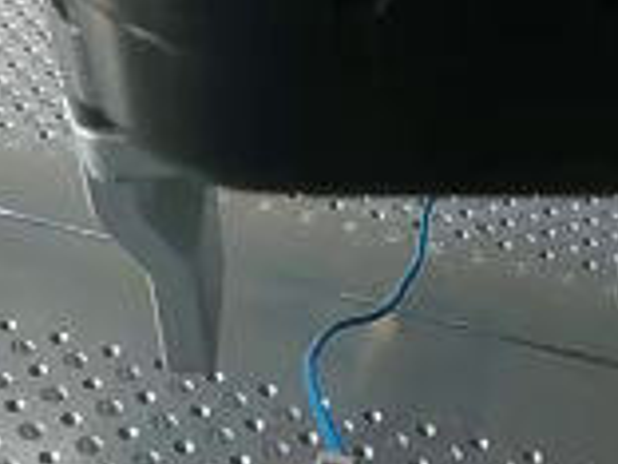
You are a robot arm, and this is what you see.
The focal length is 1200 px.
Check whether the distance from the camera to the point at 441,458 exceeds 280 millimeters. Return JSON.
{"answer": true}

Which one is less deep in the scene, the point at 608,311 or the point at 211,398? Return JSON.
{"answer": "point at 211,398"}

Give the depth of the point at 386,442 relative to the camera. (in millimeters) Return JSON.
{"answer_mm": 425}

